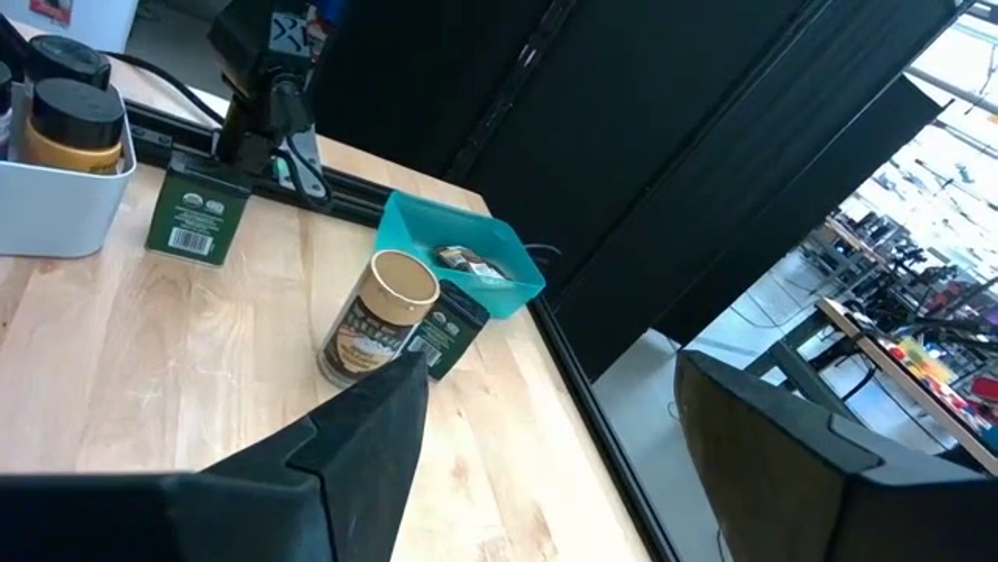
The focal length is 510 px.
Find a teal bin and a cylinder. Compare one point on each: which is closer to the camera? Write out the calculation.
Teal bin: pixel (424, 225), depth ≈ 62.2 cm
Cylinder: pixel (396, 289), depth ≈ 39.1 cm
Compare the depths: 39.1 < 62.2
Closer: cylinder
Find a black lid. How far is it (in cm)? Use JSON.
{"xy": [78, 111], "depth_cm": 30.5}
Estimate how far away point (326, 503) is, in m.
0.061
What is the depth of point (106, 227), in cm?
35.6
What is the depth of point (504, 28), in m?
1.179
